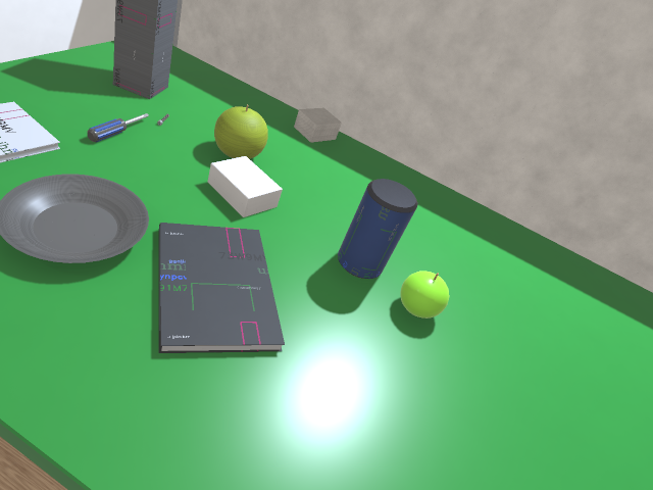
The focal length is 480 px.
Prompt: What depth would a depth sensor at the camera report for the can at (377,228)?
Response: About 58.9 centimetres.

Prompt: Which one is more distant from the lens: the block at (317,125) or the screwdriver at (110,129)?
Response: The block.

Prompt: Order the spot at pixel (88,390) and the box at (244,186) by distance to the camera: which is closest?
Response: The spot at pixel (88,390).

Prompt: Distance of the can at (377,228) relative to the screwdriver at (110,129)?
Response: About 42.1 centimetres.

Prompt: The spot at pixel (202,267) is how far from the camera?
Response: About 55.1 centimetres.

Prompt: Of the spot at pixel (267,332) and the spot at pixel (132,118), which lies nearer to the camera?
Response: The spot at pixel (267,332).

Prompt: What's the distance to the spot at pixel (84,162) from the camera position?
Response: About 64.5 centimetres.

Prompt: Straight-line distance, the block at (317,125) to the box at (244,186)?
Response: About 26.8 centimetres.

